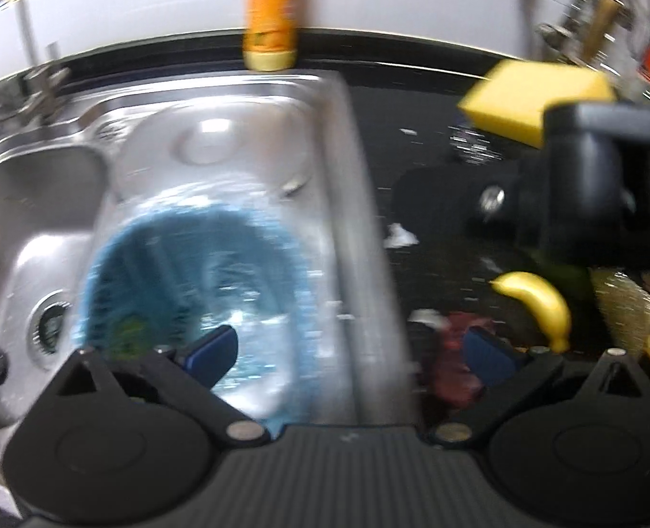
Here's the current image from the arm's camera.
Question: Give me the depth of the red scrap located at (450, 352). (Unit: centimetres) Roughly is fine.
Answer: 20 centimetres

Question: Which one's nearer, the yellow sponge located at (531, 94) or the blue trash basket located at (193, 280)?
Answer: the yellow sponge

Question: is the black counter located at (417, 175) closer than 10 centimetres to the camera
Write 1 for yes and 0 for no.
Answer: 0

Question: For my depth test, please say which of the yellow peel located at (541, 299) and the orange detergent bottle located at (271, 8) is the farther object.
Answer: the orange detergent bottle

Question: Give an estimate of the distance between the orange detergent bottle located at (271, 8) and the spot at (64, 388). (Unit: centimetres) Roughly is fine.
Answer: 39 centimetres

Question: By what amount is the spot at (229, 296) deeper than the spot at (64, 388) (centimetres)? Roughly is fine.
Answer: 28 centimetres

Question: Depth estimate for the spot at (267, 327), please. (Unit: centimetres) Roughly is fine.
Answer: 27 centimetres

